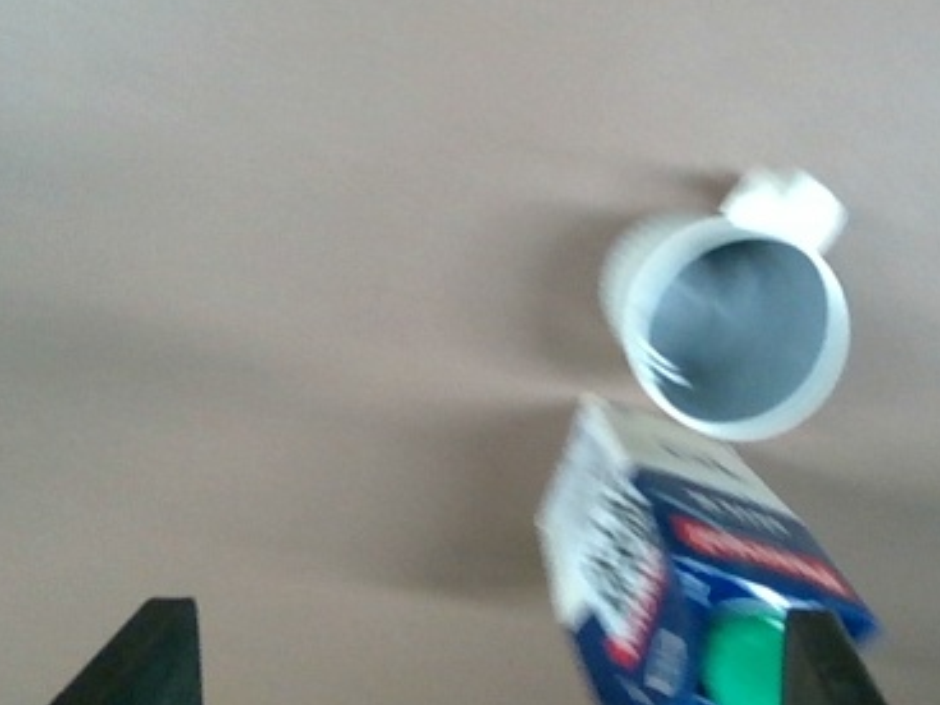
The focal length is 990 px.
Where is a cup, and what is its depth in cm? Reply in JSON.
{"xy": [726, 307], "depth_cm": 47.2}
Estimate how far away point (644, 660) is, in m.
0.301
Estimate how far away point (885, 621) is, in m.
0.504
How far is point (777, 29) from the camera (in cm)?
45.7
